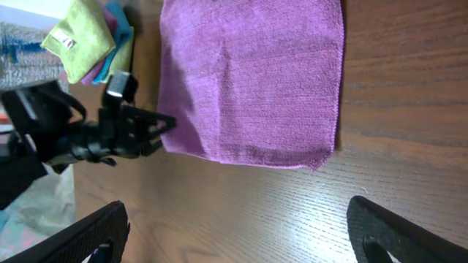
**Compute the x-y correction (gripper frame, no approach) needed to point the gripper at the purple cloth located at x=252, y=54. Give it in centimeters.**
Right 2.4 centimeters, then up 3.6 centimeters

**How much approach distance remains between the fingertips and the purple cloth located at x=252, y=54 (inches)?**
9.0 inches

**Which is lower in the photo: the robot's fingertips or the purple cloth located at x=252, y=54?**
The robot's fingertips

